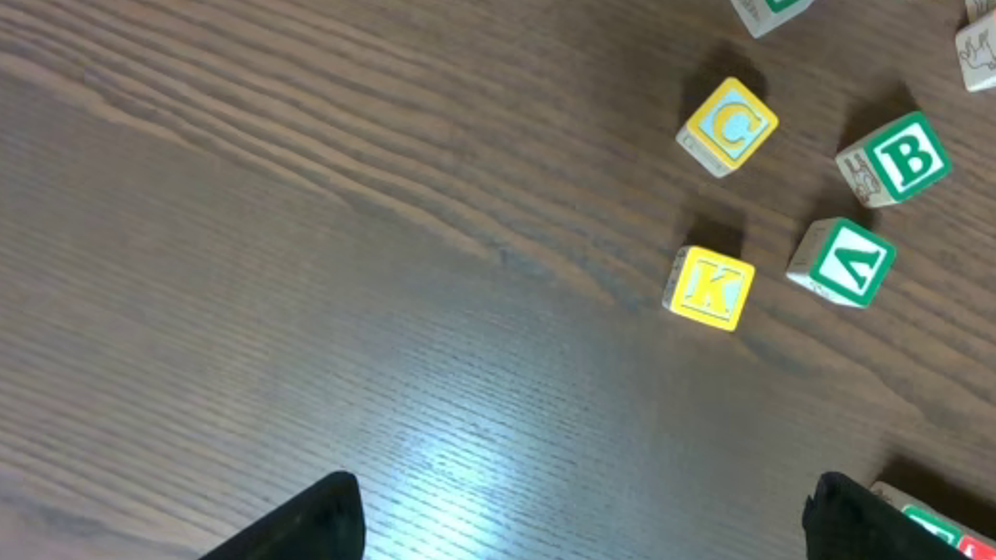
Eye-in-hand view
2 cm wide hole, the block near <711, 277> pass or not no
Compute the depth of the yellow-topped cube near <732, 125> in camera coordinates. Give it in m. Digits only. 0.267
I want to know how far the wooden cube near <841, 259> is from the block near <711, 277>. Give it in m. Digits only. 0.057
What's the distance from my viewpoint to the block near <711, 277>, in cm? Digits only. 26.9
